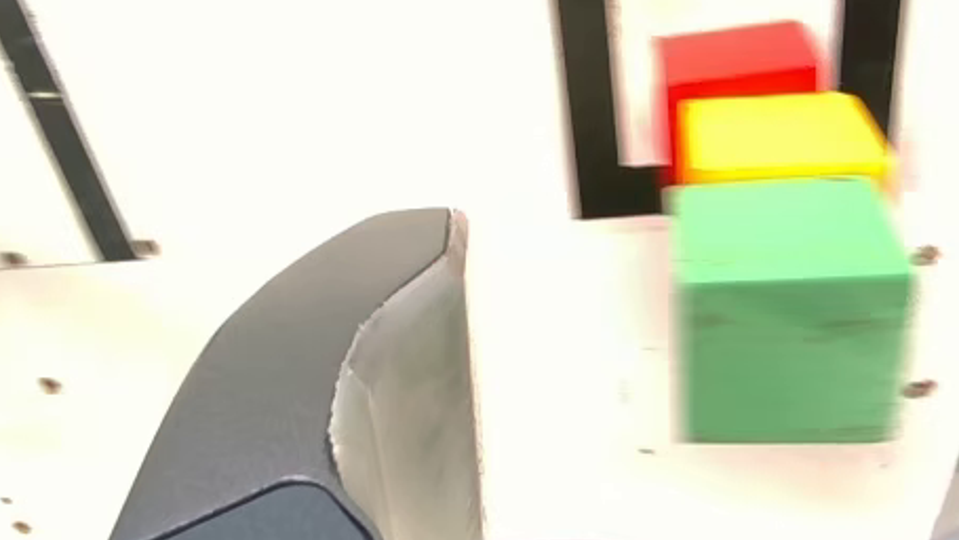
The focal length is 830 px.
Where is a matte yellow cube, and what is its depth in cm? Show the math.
Location: (799, 133)
Opposite edges: (682, 136), (884, 140)
Size in the image = sqrt((884 - 682)^2 + (140 - 136)^2) = 202 px
Physical size ≈ 4.3 cm
Distance = focal length * physical size / size in the image = 830 * 4.3 / 202 = 17.7 cm
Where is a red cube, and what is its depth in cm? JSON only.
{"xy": [764, 60], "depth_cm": 21.0}
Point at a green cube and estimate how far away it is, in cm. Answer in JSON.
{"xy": [791, 271], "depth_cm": 14.9}
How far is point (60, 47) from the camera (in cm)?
27.8
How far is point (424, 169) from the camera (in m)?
0.28
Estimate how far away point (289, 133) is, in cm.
28.1
